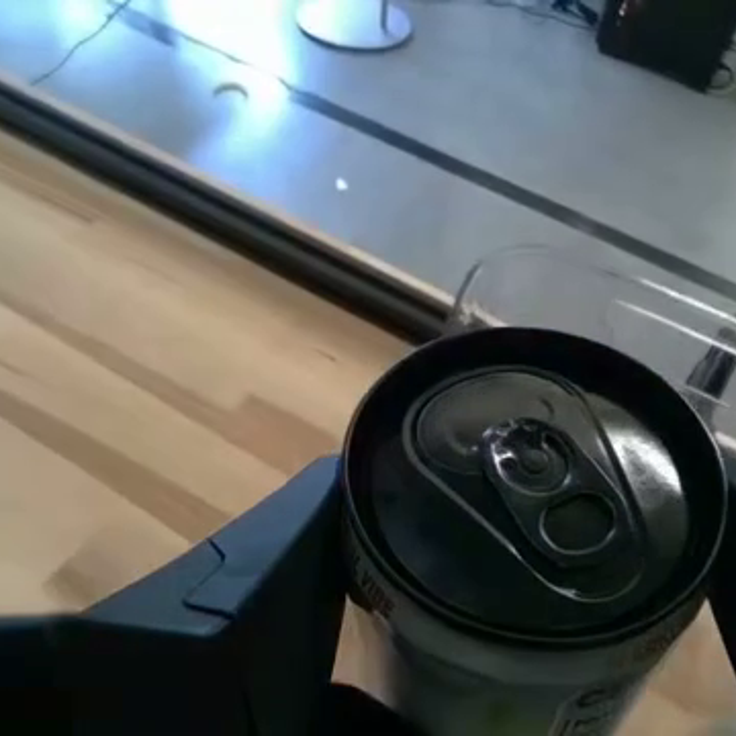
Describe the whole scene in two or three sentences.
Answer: A drink can with a black top and an unopened pull tab is held between the dark jaws of a gripper above a light wooden table. A clear, transparent object is just behind the can. Beyond the table edge is a shiny grey floor with cables, a round metallic base and a black box-like object.
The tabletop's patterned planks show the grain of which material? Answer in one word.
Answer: Wood
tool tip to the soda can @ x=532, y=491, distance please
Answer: 2.7 cm
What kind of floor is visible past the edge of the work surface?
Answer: It is a smooth grey floor with a dark line running across it.
